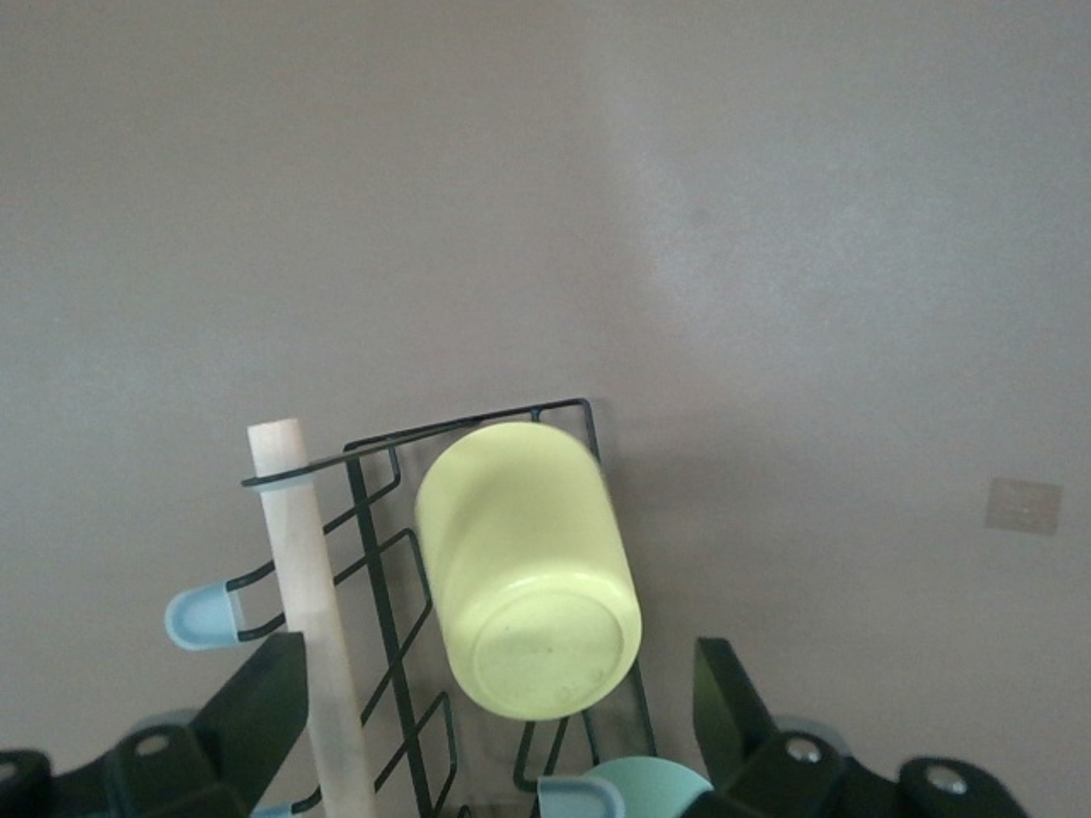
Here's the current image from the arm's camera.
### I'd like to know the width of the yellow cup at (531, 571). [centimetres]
6.0 centimeters.

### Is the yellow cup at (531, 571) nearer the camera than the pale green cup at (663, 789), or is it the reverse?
The yellow cup.

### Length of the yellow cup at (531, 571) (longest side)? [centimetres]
9.8 centimeters.

